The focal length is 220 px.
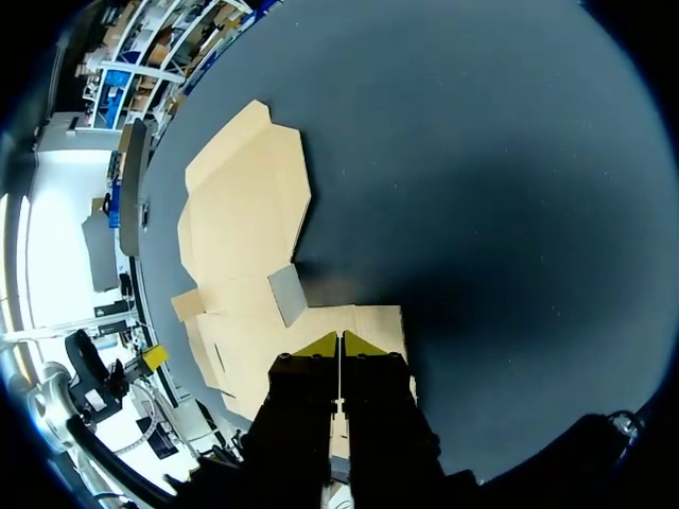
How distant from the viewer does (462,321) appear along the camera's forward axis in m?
0.119

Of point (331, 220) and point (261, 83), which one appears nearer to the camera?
point (331, 220)

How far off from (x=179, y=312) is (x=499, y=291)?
0.354 meters

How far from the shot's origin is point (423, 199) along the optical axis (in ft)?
0.414

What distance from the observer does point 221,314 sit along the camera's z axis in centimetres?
24.7

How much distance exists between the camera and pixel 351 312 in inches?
6.12

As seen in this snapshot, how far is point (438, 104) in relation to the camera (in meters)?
0.113

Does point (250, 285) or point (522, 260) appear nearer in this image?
point (522, 260)

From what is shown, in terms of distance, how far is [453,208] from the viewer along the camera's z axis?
0.387ft

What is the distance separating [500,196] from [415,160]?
0.188 ft

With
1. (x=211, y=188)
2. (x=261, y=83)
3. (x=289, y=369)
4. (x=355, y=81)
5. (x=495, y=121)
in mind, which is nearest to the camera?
(x=289, y=369)

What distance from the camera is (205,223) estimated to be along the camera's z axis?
9.89 inches

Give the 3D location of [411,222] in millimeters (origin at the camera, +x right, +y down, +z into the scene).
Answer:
(42, -20, 132)

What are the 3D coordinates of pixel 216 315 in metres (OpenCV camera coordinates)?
(-0.164, 0.080, 0.254)

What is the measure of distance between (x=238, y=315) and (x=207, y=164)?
0.657 ft

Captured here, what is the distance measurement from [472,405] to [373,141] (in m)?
0.202

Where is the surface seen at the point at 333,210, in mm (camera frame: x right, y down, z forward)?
(-6, -32, 157)

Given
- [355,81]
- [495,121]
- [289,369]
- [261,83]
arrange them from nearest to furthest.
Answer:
1. [289,369]
2. [495,121]
3. [355,81]
4. [261,83]

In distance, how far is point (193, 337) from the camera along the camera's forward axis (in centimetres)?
30.4

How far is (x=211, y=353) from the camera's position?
0.282 meters

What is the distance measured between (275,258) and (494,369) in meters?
0.192

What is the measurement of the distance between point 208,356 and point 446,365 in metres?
0.343
